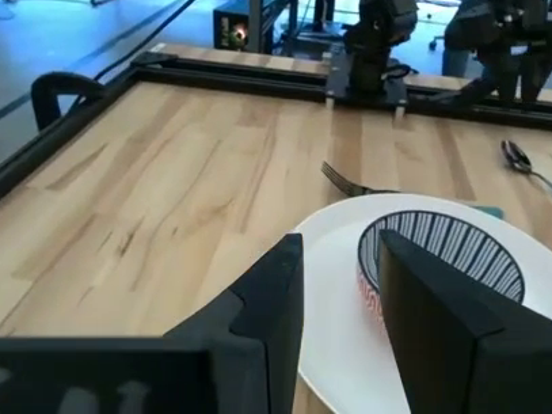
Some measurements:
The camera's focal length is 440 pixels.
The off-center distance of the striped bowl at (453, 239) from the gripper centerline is twelve centimetres to the right.
